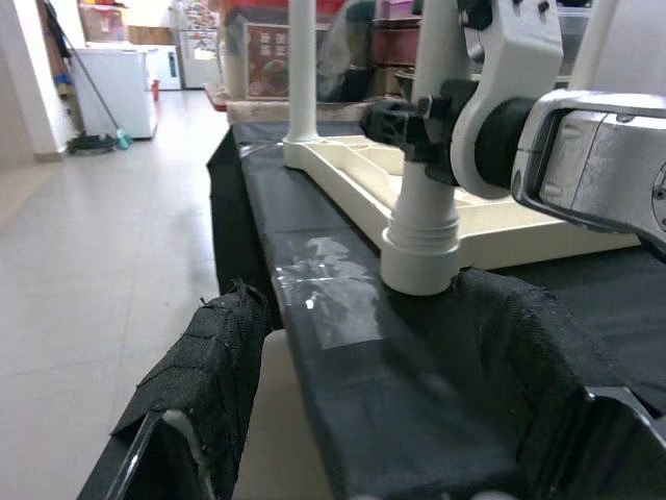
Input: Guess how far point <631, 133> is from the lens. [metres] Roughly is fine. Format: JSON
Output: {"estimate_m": 0.14}
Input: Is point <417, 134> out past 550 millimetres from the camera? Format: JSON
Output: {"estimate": false}
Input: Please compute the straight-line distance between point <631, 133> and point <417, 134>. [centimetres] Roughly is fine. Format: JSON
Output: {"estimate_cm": 12}
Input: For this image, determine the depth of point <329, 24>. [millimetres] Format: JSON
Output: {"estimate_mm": 1083}
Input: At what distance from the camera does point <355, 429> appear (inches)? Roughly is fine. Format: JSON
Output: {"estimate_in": 7}
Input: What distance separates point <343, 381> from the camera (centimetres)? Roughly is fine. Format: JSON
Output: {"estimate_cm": 21}
